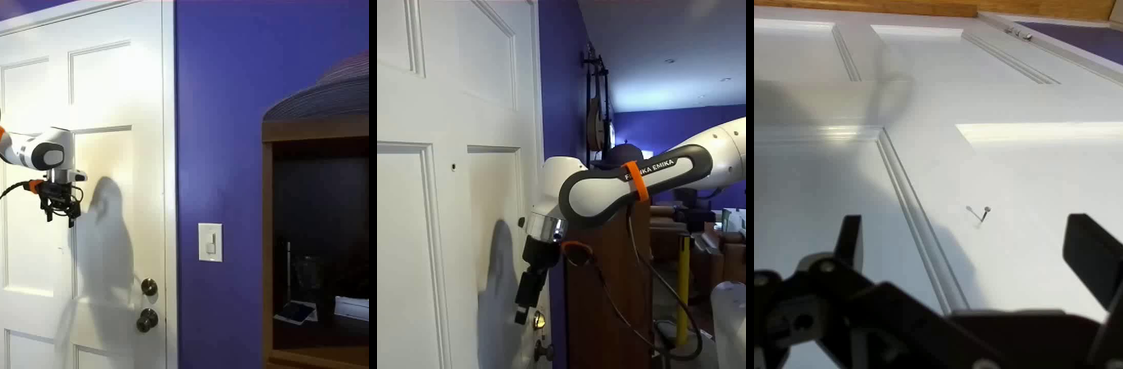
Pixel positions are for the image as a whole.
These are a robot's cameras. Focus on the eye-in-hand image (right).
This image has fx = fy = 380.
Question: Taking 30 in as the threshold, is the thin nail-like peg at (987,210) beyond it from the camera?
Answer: no

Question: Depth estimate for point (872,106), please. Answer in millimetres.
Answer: 532 mm

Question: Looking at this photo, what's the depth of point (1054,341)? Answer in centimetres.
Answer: 9.0 cm

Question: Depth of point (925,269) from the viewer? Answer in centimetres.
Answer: 29.4 cm

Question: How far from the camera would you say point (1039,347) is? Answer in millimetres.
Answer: 88 mm

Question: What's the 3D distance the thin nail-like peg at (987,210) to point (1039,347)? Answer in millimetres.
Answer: 259 mm

